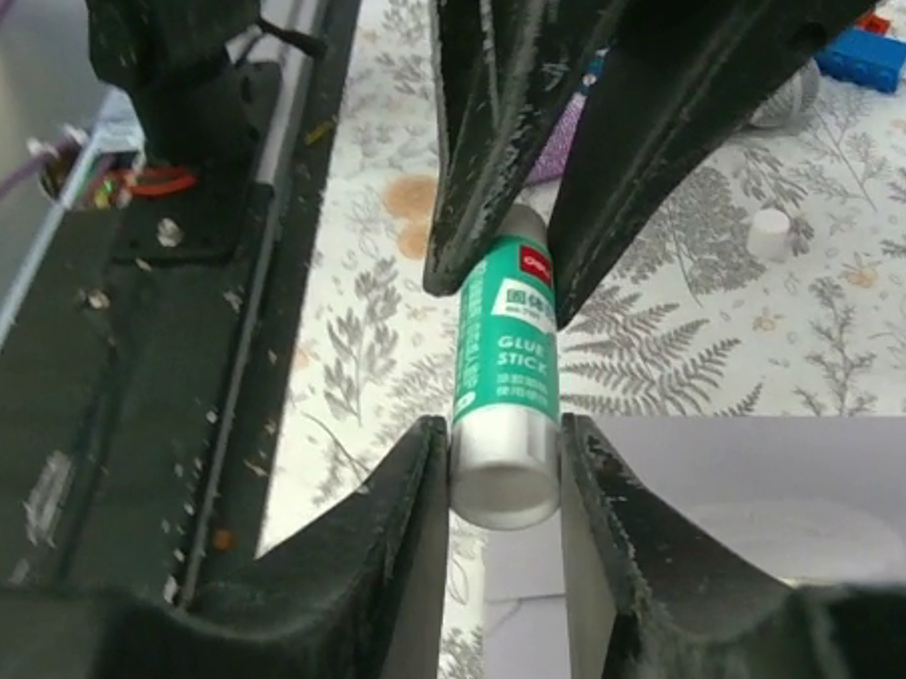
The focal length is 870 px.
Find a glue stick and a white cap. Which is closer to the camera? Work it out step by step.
Glue stick: pixel (504, 441), depth ~ 13.8 cm
White cap: pixel (768, 227), depth ~ 46.5 cm
Comparison: 13.8 < 46.5
Closer: glue stick
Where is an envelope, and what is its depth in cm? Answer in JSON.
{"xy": [840, 497], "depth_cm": 37.6}
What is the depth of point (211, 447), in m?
0.41
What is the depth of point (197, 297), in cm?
46.6
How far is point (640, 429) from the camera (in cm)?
40.3
